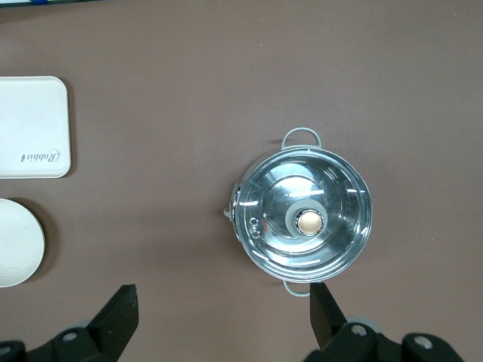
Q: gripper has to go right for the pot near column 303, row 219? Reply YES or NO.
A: YES
